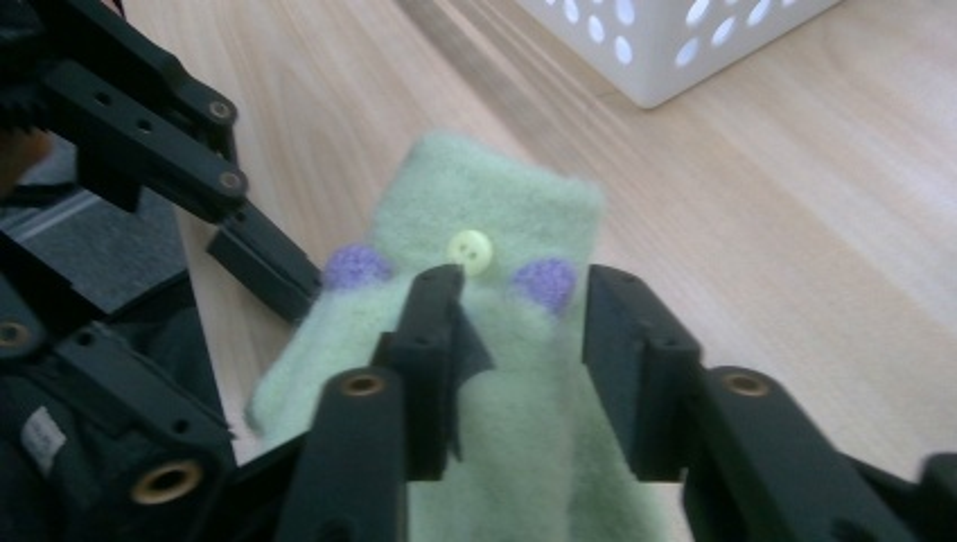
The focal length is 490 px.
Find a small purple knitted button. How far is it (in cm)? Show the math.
Location: (357, 265)
Opposite edges: (326, 266), (389, 266)
Size in pixels = 389 - 326 = 63 px
Physical size: about 1.3 cm
Distance from the camera = focal length * physical size / size in pixels = 490 * 1.3 / 63 = 10.1 cm
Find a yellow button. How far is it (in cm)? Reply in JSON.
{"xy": [470, 247], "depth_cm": 9.8}
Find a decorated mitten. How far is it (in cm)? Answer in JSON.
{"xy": [479, 211], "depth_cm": 10.1}
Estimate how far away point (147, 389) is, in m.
0.108
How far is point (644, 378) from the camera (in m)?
0.071
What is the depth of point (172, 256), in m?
1.029
